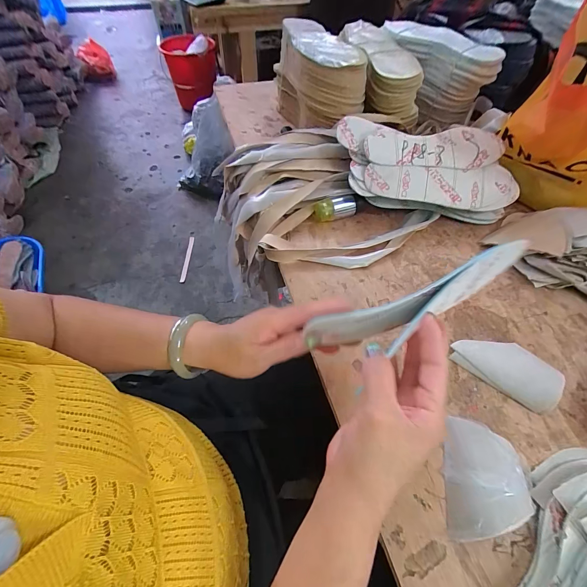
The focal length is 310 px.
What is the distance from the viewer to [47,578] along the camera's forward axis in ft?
0.493

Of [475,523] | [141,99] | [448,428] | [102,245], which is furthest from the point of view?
[141,99]

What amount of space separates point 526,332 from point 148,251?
143.5 centimetres

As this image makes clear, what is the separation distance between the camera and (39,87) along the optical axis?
185.2 centimetres

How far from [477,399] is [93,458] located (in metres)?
0.361

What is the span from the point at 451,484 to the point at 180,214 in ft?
5.060

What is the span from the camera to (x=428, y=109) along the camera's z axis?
2.090 ft

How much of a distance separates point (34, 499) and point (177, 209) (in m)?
1.548

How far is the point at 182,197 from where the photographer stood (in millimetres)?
1627

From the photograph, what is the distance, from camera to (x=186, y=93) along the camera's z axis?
86.91 inches

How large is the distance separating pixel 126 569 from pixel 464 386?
34.2 cm

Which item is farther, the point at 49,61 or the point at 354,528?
the point at 49,61

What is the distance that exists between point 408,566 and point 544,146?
53.0cm

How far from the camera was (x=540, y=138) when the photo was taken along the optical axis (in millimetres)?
419

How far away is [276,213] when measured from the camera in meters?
0.473

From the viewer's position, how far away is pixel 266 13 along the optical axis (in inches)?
48.93

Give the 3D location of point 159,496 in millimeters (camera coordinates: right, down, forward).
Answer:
(-109, 164, 251)

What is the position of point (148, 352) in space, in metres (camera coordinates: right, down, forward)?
(-0.160, 0.066, 0.343)

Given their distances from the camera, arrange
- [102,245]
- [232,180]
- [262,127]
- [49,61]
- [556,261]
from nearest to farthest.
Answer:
1. [556,261]
2. [232,180]
3. [262,127]
4. [102,245]
5. [49,61]

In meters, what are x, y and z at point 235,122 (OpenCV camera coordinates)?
(-0.130, -0.382, 0.691)

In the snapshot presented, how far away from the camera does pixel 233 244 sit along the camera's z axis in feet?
1.869

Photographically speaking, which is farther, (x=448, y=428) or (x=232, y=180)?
(x=232, y=180)
